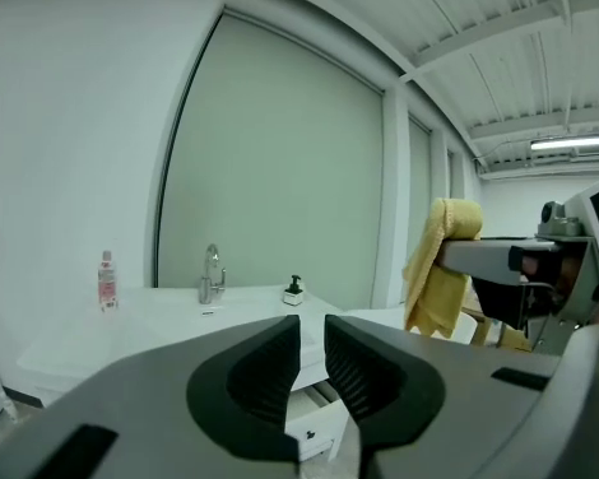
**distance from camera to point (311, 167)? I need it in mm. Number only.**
1201

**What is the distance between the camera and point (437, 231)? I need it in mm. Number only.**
150

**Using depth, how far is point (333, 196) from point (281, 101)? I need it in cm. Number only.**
73.5

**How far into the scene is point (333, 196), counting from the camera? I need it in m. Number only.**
1.305

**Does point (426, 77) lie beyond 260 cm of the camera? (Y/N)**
N

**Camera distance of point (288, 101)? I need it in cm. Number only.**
107.8

